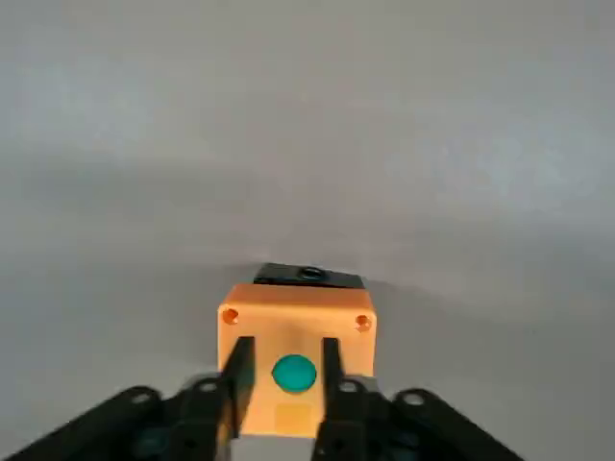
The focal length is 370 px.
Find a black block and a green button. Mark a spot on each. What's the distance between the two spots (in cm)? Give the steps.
Black block: at (307, 275), depth ≈ 23.9 cm
Green button: at (295, 373), depth ≈ 18.0 cm
Gap across the image ≈ 4.2 cm
Depth gap = 23.9 - 18.0 = 5.9 cm
Straight-line distance = √(gap across the image² + depth gap²) = √(4.2² + 5.9²) = 7.2 cm
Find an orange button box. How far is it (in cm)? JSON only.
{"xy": [296, 331], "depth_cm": 17.9}
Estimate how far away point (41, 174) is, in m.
0.251
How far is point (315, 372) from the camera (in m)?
0.180
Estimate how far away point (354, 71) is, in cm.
23.6
